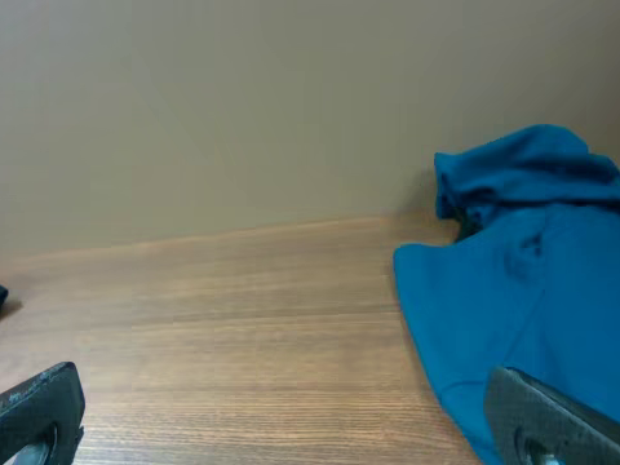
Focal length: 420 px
**Question:** Let me know the depth of the point at x=54, y=388.
**Answer:** 8 cm

**Question:** please estimate depth for the point at x=246, y=413
**Answer:** 33 cm

**Question:** What's the depth of the point at x=589, y=389 in this frame?
**Answer:** 27 cm

**Question:** What's the additional depth of the point at x=584, y=22 compared with the point at x=314, y=361?
**Answer:** 11 cm

**Question:** Depth to the point at x=41, y=199, please.
**Answer:** 68 cm

**Question:** Does the point at x=125, y=211 sit beyond the 29 cm mark from the camera? Return a boolean.
**Answer:** True

